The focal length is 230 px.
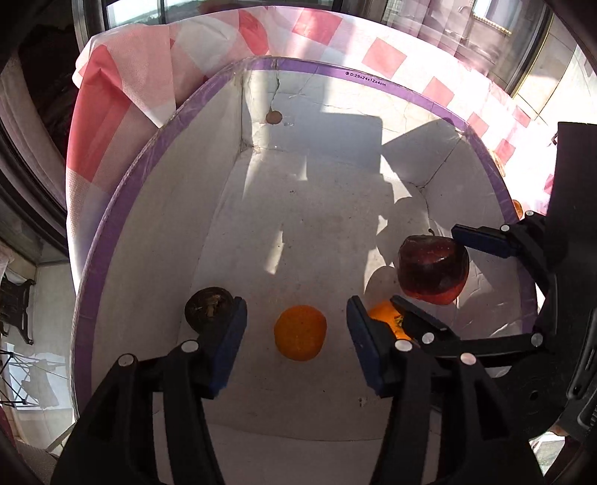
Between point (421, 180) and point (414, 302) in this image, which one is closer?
point (414, 302)

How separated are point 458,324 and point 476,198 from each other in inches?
4.76

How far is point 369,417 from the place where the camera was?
0.153 meters

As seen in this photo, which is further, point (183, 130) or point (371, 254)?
point (371, 254)

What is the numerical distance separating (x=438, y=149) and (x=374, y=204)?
10.3 centimetres

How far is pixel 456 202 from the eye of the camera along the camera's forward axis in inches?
7.82

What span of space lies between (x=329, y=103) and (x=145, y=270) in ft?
0.723

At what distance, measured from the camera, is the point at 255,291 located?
19.1 centimetres

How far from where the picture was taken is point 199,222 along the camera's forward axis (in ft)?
0.618

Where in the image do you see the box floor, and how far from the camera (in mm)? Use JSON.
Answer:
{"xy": [317, 194], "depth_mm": 242}

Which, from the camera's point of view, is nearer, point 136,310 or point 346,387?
point 136,310

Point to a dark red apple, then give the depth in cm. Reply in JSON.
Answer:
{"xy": [433, 272], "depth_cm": 14.4}

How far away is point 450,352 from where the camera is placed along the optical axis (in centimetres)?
8.4

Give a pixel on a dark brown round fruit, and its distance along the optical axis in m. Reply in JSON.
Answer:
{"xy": [207, 310], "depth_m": 0.156}

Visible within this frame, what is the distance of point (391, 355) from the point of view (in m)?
0.072

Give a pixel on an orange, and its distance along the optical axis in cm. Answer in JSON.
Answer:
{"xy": [300, 332], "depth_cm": 13.3}

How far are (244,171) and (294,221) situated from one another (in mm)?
84

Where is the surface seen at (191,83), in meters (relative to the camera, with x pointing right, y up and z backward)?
(-0.077, 0.117, -0.123)

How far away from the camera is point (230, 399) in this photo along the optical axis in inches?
5.89

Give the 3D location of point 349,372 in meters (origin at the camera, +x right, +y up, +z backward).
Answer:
(0.043, -0.107, -0.170)

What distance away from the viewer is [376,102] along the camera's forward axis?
7.48 inches
